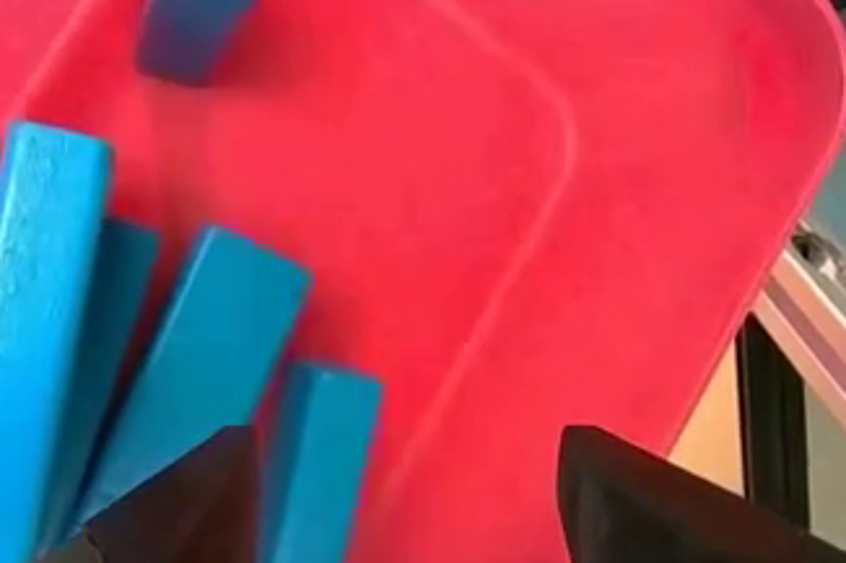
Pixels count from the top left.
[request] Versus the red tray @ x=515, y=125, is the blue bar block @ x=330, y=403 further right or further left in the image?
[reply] Left.
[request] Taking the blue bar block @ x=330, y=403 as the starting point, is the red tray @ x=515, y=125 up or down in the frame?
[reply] Up.
